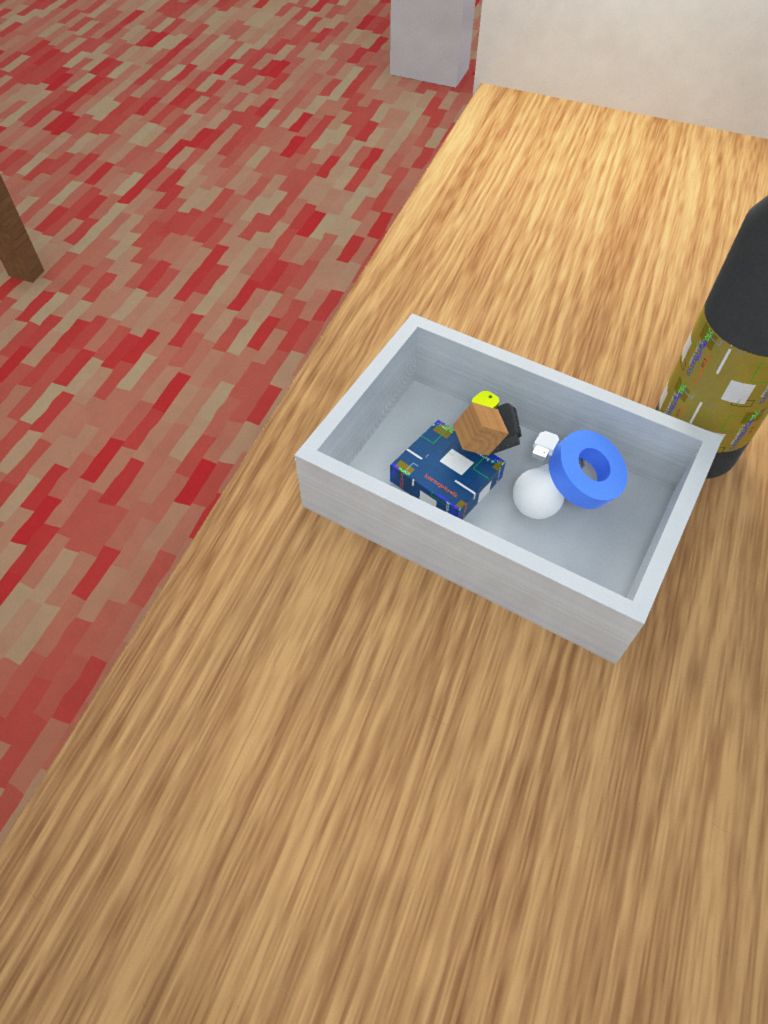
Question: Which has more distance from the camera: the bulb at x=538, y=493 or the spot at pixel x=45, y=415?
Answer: spot at pixel x=45, y=415

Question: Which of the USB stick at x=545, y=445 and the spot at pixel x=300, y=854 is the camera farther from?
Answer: USB stick at x=545, y=445

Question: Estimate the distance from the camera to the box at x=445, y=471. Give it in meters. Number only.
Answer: 0.650

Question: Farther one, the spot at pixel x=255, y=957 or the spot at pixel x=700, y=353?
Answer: spot at pixel x=700, y=353

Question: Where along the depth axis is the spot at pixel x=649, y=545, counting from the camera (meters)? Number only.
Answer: 0.638

